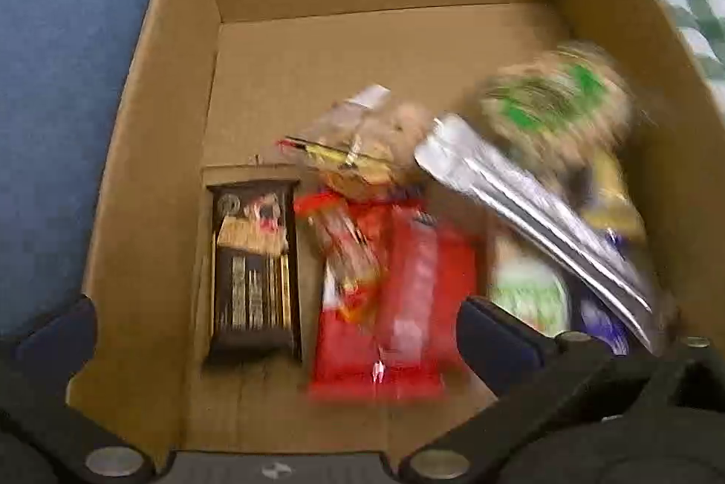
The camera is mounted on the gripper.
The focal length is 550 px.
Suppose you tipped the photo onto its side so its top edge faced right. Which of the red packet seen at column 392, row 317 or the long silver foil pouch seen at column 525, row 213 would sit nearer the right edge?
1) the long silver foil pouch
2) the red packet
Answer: 1) the long silver foil pouch
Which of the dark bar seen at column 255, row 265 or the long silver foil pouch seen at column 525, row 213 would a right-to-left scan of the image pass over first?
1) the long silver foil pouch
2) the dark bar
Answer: 1) the long silver foil pouch
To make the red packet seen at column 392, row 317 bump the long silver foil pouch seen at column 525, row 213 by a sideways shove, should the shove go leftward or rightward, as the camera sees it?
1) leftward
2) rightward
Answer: 2) rightward
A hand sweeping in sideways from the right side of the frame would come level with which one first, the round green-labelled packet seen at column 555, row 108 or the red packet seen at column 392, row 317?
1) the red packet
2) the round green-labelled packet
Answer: 2) the round green-labelled packet
